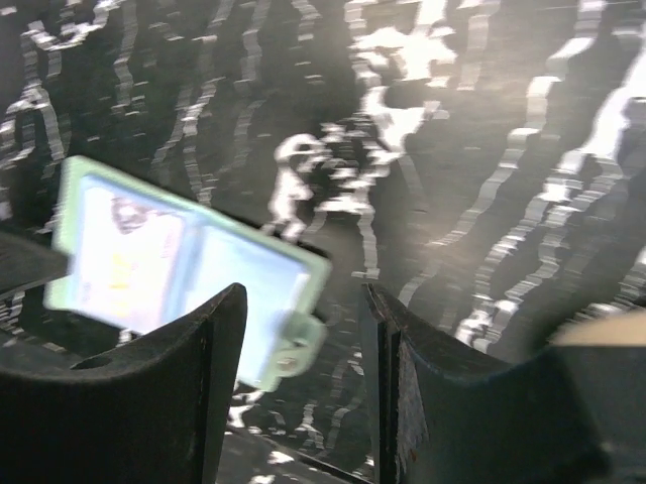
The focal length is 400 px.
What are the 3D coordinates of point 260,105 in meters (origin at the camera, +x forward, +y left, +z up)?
(0.203, 0.032, 0.072)

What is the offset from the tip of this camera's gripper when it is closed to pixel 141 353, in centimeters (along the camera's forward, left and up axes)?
(-6.9, 2.9, -0.5)

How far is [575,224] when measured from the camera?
0.676 feet

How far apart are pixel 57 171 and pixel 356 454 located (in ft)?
0.90

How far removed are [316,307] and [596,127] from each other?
0.571 feet

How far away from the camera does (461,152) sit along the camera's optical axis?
199 mm

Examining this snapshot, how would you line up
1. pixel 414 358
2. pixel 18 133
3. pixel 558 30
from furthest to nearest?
pixel 18 133, pixel 558 30, pixel 414 358

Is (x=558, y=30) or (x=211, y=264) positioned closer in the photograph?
(x=558, y=30)

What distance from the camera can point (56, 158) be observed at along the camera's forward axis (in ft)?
0.75

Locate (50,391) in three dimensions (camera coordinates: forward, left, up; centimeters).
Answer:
(4.2, 2.9, -1.6)

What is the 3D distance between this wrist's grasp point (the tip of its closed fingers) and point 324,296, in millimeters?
93

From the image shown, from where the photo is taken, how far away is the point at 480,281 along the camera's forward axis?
0.737ft

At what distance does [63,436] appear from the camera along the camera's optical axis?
4.6 centimetres

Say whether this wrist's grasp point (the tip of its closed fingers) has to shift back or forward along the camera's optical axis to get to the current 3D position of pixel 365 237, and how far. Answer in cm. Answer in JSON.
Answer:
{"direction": "forward", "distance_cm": 7.4}

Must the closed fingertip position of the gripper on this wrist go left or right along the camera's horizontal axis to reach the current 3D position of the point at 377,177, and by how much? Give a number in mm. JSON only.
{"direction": "right", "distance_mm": 36}

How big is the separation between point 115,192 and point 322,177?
12.0 centimetres

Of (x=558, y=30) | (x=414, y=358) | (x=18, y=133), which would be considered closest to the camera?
(x=414, y=358)

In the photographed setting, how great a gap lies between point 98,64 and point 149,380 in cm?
20.5

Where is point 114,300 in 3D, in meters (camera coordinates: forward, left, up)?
(0.249, 0.132, -0.035)

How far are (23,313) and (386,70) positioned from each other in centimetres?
29.0

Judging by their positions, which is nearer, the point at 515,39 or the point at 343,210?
the point at 515,39

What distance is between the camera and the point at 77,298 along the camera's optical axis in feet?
0.83

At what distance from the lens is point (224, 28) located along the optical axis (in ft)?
0.63

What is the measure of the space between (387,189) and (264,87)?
81 mm

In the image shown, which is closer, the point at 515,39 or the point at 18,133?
the point at 515,39

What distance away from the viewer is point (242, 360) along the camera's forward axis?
0.839ft

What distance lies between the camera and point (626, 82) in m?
0.18
